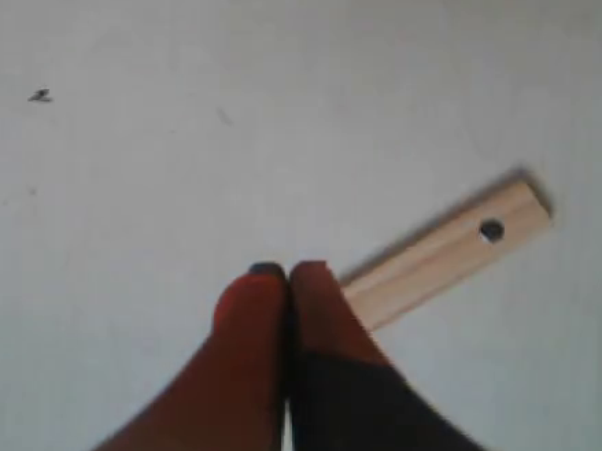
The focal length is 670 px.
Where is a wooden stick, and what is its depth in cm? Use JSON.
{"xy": [506, 217], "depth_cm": 22.5}
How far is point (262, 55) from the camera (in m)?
0.237
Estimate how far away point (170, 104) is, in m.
0.241
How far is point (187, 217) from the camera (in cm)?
24.0
